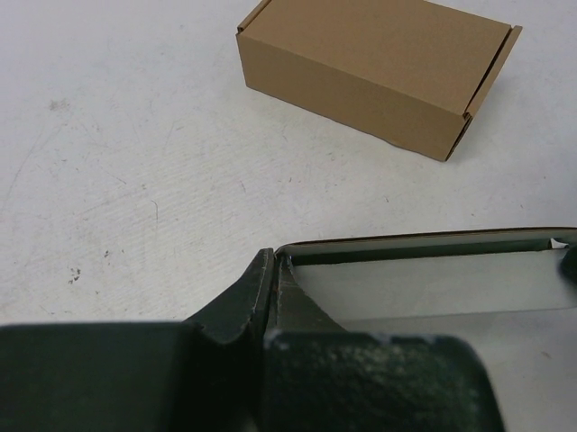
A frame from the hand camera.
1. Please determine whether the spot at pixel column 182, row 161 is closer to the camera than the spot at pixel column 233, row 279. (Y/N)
N.
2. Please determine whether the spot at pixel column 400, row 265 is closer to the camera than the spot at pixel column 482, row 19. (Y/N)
Y.
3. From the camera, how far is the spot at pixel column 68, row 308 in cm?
Estimated at 24.1 cm.
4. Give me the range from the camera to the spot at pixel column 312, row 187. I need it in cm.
26.1 cm or so.
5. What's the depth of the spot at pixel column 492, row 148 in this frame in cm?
About 26.0 cm.
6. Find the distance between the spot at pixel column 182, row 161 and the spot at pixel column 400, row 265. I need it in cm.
About 19.8 cm.
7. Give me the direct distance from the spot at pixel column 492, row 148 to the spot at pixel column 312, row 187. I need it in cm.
13.6 cm or so.
